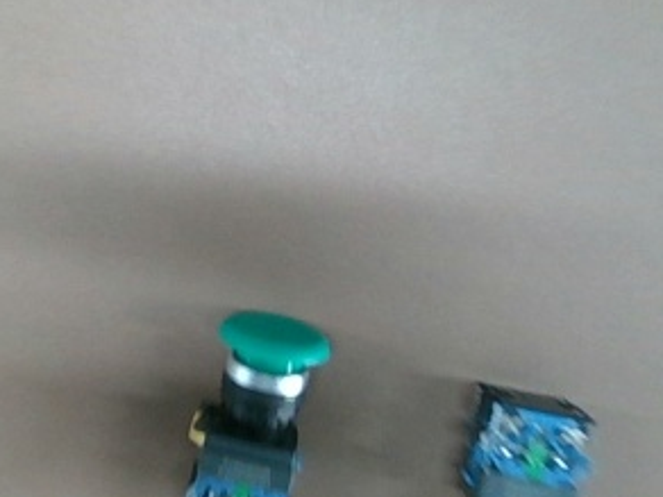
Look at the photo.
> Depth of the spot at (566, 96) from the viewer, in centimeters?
31.7
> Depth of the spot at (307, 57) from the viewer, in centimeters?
31.0
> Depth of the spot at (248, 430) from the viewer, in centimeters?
30.3
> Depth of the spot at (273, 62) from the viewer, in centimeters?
30.9
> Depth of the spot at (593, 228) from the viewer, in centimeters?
32.5
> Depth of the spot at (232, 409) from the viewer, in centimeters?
30.2
